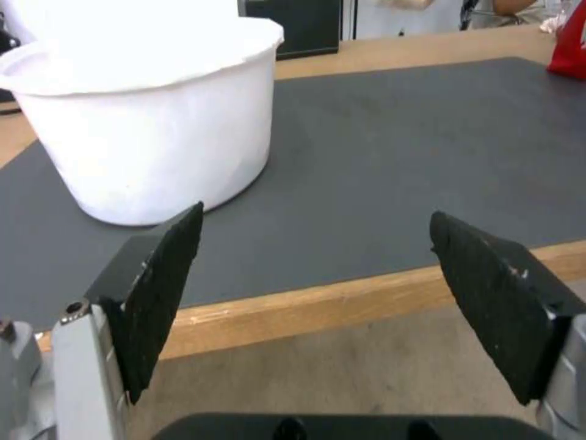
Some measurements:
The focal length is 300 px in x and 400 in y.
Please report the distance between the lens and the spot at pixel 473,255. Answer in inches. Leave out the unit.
4
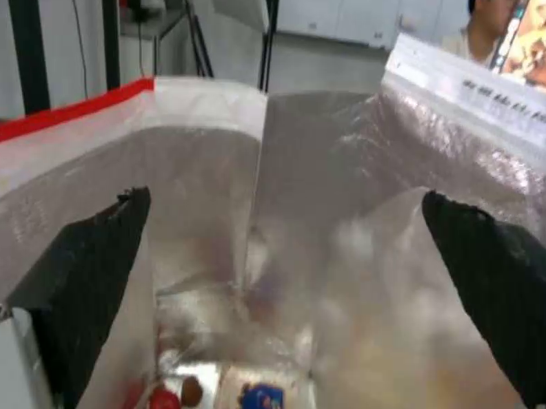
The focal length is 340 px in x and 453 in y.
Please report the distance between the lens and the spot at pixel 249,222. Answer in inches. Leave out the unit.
13
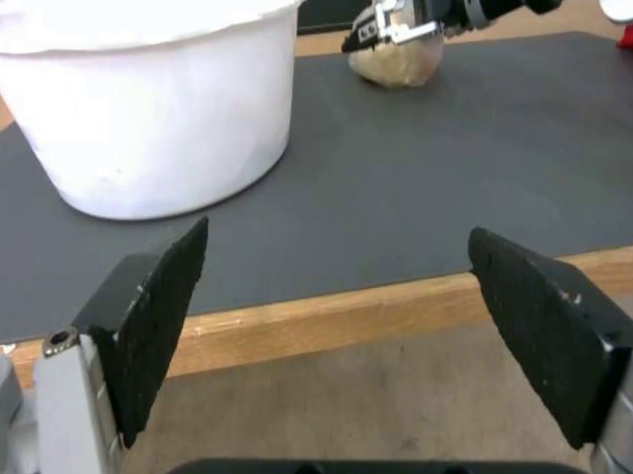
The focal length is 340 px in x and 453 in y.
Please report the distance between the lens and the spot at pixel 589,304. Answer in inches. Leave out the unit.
3
